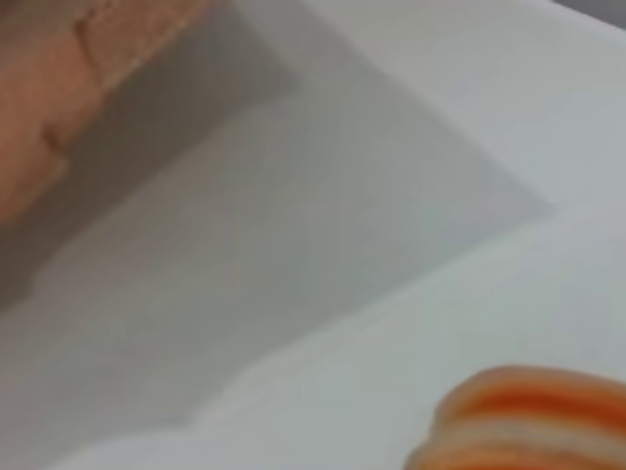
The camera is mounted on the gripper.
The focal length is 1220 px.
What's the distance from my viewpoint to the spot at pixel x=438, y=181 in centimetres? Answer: approx. 33.9 centimetres
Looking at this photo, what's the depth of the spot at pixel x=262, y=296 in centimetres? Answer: approx. 31.2 centimetres
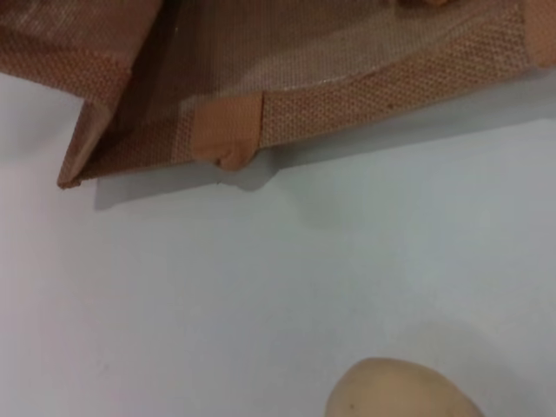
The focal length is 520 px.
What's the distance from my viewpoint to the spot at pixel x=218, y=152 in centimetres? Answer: approx. 27.1 centimetres
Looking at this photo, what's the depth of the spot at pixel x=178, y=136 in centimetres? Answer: approx. 28.7 centimetres
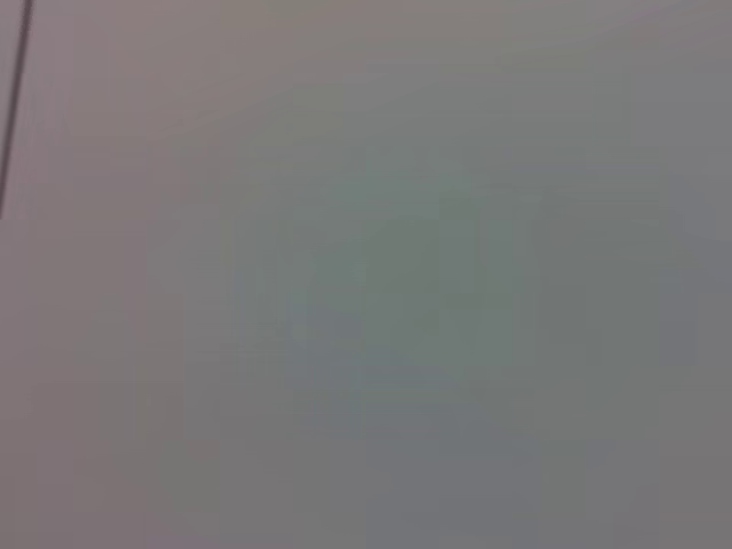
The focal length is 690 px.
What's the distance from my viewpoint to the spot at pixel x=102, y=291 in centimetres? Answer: approx. 28.1 centimetres
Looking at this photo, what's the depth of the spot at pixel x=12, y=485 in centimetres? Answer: approx. 28.8 centimetres
